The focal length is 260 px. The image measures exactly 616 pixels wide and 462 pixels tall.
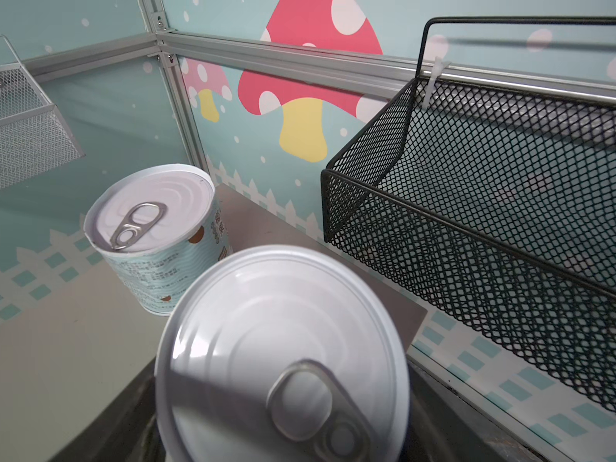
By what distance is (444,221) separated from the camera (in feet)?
0.479

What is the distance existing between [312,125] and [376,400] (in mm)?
392

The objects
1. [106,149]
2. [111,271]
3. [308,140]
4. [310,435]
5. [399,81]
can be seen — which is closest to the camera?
[310,435]

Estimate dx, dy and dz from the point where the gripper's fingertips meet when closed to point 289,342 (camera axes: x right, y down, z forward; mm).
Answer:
(7, -16, -19)

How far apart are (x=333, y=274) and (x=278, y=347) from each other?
0.026 metres

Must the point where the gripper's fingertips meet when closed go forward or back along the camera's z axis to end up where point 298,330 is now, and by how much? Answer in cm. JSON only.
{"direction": "back", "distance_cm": 1.8}

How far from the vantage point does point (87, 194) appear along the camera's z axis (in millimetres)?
517

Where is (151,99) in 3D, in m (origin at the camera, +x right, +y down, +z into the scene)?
(-0.359, -0.280, 0.541)

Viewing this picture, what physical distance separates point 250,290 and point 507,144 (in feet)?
0.950

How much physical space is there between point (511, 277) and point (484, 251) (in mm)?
17

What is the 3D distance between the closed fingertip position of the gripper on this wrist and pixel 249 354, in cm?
2.4

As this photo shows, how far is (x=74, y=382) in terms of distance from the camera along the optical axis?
0.137m

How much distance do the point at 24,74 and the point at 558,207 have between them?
2.336 feet

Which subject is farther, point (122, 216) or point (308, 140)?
point (308, 140)

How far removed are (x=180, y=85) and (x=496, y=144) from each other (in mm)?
606

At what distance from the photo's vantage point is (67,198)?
0.490m

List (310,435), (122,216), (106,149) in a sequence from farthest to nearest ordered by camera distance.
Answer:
(106,149) > (122,216) > (310,435)

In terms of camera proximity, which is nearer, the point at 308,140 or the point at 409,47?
the point at 409,47

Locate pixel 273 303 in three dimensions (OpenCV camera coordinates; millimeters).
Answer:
(-11, 20, 78)

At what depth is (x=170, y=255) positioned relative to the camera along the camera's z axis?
13.1cm

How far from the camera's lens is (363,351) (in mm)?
77

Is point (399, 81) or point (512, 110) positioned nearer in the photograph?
point (512, 110)

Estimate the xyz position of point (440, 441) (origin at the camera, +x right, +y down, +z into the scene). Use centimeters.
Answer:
(3.3, 4.9, 7.2)

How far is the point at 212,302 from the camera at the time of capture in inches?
3.08

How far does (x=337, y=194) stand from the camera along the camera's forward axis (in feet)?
0.625

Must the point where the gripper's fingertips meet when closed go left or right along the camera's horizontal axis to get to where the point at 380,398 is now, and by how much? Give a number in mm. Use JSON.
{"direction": "right", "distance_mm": 32}

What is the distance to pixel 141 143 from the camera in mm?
566
